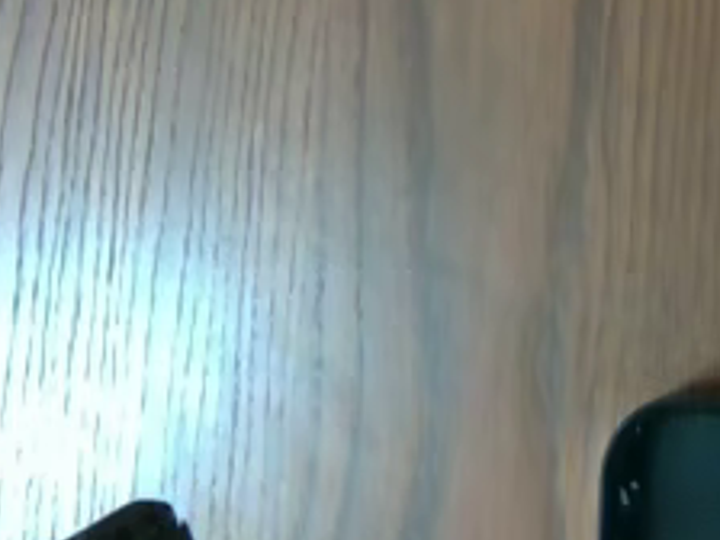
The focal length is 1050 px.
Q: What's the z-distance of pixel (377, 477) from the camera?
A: 366 millimetres
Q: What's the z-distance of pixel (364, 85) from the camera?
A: 372 millimetres
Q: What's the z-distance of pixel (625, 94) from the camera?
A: 359 millimetres
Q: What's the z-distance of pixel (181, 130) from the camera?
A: 380 millimetres
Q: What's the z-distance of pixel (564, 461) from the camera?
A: 357 millimetres
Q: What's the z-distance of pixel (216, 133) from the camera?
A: 379 millimetres
